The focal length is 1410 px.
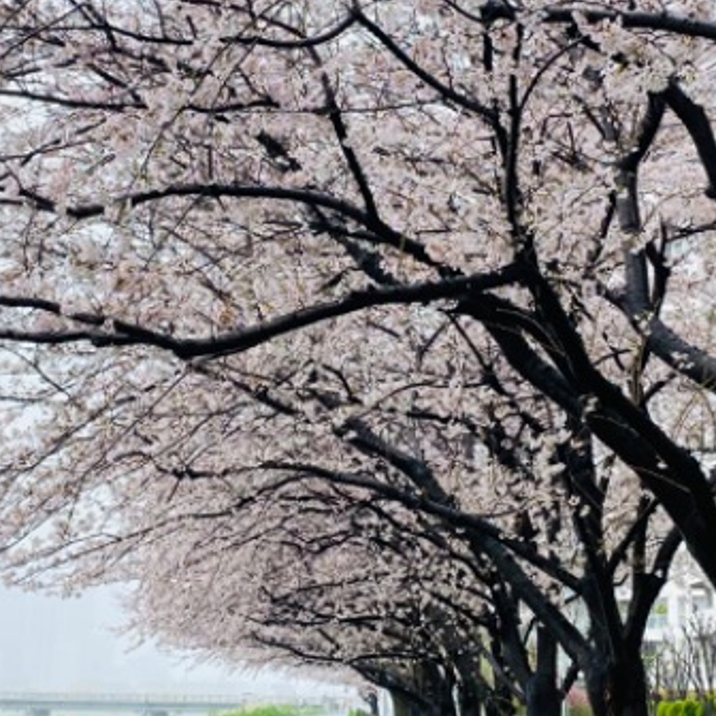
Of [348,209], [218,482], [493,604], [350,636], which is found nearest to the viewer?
[348,209]

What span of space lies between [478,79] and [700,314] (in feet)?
23.9

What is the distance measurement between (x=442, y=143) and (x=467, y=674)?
2077 centimetres

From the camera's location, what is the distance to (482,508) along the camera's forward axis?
1622 centimetres

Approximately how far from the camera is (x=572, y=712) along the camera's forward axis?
6297cm

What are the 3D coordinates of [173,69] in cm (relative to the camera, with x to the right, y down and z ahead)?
(-96, -150, 722)

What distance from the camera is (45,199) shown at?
327 inches

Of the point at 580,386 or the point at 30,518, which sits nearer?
the point at 580,386

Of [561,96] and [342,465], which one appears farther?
[342,465]

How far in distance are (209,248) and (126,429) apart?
195cm

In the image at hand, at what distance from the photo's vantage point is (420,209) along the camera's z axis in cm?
962

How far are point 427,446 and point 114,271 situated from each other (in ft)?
36.9

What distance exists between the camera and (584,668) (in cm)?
1466

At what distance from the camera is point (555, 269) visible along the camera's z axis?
33.9 feet

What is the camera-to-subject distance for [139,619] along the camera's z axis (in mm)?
35111

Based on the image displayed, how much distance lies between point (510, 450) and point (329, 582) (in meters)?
9.69

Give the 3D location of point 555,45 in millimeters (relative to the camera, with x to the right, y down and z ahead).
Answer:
(960, -1517, 6751)

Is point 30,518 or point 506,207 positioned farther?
point 30,518

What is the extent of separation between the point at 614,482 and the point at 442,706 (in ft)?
89.0

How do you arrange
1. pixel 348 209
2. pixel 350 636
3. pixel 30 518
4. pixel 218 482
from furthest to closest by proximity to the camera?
pixel 350 636, pixel 218 482, pixel 30 518, pixel 348 209

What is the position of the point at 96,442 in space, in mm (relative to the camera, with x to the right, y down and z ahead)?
(-2092, 658, 11523)

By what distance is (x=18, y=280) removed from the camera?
30.1 ft

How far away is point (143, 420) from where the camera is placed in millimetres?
11624
